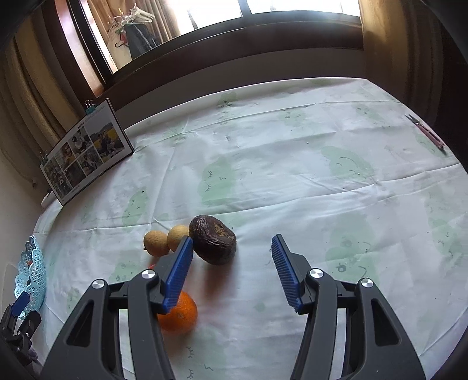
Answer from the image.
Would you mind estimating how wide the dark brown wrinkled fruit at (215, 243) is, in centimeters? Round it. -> approx. 4 centimeters
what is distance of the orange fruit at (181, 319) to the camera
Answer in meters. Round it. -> approx. 0.10 meters
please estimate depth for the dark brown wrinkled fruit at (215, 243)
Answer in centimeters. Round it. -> approx. 12 centimeters
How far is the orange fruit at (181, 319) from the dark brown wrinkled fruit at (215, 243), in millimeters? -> approx. 62 millimeters
